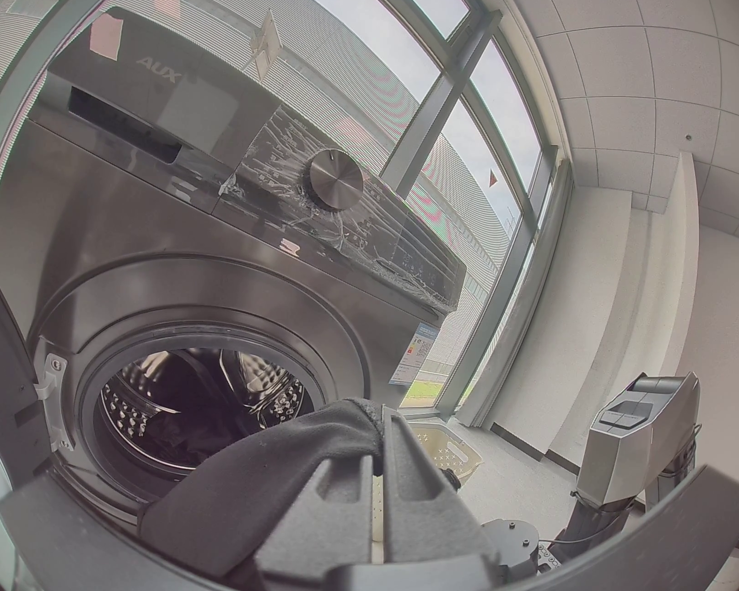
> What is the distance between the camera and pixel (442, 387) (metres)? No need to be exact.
2.0 meters
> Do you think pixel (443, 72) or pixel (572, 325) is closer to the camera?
pixel (443, 72)
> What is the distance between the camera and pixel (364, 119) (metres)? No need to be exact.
0.9 meters
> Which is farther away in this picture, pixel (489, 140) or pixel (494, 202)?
pixel (494, 202)
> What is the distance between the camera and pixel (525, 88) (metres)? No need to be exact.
1.3 meters
